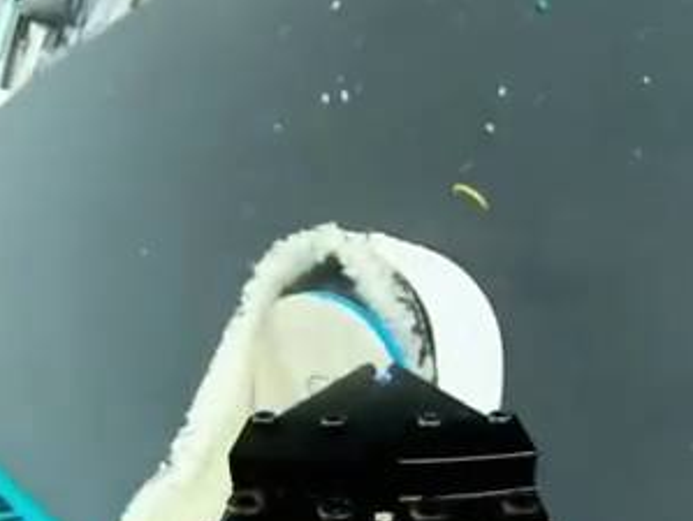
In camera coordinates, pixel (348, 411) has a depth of 9.6 centimetres.
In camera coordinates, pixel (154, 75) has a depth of 25.8 centimetres.
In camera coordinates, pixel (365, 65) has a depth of 18.2 centimetres.
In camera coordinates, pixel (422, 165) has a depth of 16.8 centimetres.
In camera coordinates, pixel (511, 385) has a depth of 15.0 centimetres.
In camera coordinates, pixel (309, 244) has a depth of 13.1 centimetres.
